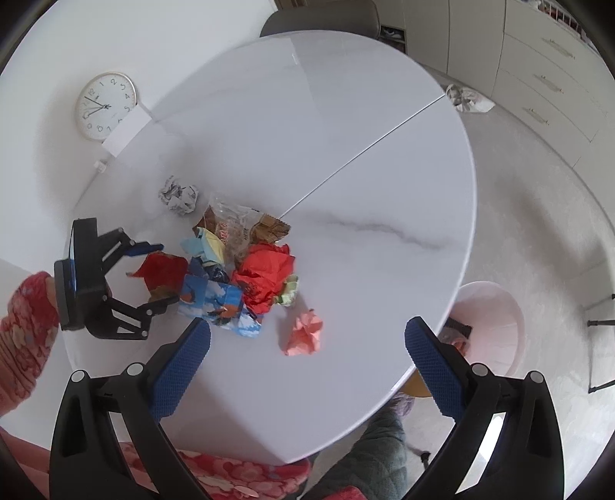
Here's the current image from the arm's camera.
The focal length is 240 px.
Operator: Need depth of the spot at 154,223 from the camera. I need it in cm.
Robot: About 36.7 centimeters.
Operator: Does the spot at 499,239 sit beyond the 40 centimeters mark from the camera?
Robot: Yes
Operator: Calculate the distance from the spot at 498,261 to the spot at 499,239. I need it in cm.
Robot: Roughly 11.5 centimeters in a straight line.
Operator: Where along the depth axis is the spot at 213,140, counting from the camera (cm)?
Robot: 39.4 centimeters from the camera.
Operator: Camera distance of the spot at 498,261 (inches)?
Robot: About 32.4 inches from the camera.
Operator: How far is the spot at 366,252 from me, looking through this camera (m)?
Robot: It's roughly 0.248 meters from the lens.
